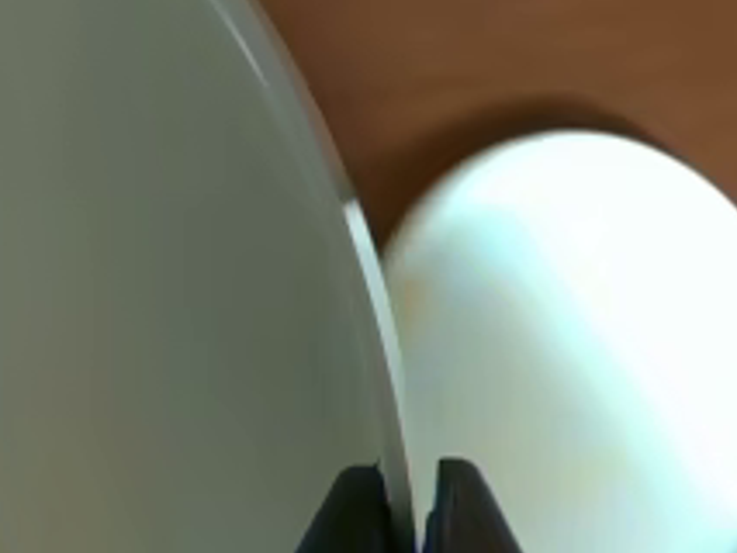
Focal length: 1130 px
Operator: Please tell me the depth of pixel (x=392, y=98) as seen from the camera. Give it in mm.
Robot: Roughly 378 mm.
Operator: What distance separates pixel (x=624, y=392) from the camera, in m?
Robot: Roughly 0.402 m.
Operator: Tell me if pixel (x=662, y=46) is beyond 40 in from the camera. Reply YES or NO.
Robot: NO.
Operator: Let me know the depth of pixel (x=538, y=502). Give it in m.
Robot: Roughly 0.380 m.
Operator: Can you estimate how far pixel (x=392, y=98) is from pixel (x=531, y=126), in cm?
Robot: Roughly 5.8 cm.
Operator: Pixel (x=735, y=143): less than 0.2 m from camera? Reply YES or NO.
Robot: NO.
